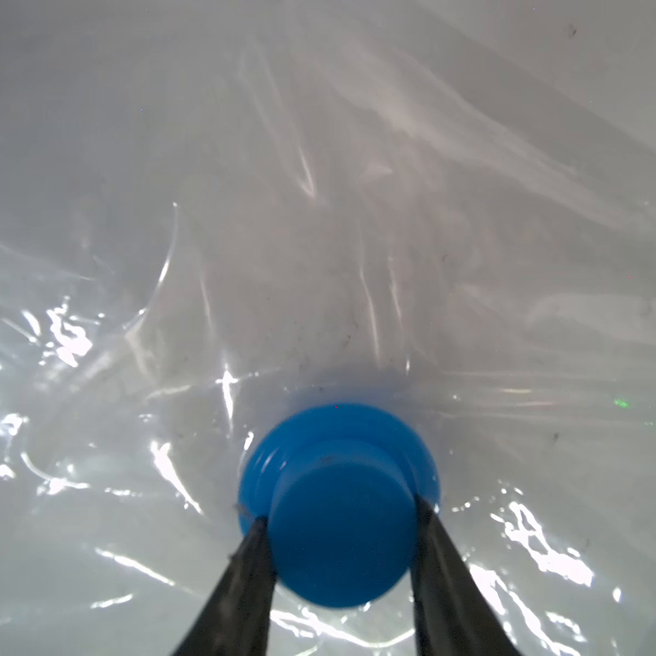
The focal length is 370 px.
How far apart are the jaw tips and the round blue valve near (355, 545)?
14 millimeters
